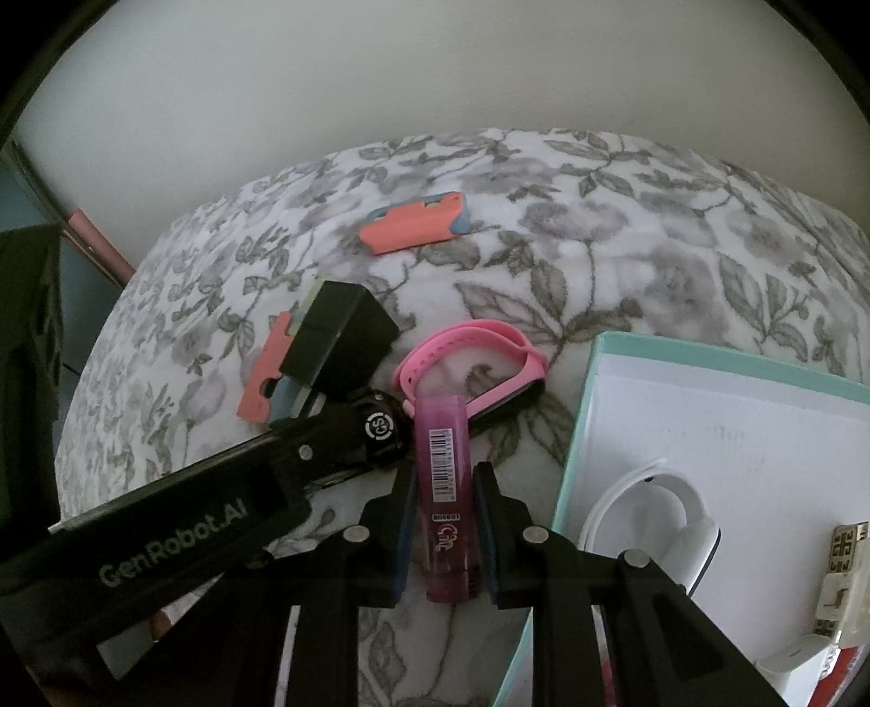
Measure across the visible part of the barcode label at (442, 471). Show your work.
Physical span ≈ 2.7 cm
Endpoints: (440, 428), (445, 502)
Span in the image = sqrt((445 - 440)^2 + (502 - 428)^2) = 74 px
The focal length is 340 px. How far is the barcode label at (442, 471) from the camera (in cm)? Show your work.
Distance = focal length * physical span / span in the image = 340 * 2.7 / 74 = 12.4 cm
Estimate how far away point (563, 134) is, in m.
0.236
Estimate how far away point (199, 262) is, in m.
0.332
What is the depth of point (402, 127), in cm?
32.0
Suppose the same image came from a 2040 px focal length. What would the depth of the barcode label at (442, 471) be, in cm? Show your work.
Distance = focal length * physical span / span in the image = 2040 * 2.7 / 74 = 74.4 cm
